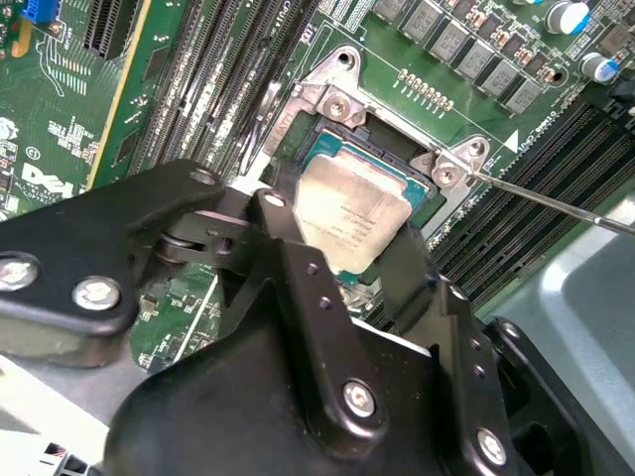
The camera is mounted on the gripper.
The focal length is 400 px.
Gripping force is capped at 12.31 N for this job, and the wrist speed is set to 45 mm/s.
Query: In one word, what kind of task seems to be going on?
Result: Assembly
Query: What's nearer the camera in this picture, the surface at <103, 366> or the thin lever located at <556, 203>?
Result: The surface at <103, 366>.
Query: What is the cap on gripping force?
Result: 12.31 N
Query: Give me the depth of the cpu located at <357, 208>.
Result: 145 millimetres.
Query: For the log: distance between the surface at <260, 102> and the cpu located at <357, 208>?
Result: 50 millimetres.
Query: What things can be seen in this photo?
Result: A black gripper, a green circuit board, a processor with a metal top, a metal socket frame, a thin metal rod and rows of long black slots are in view.
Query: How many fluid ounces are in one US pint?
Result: One US pint is 16 US fluid ounces.
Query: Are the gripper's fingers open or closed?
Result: Partly open
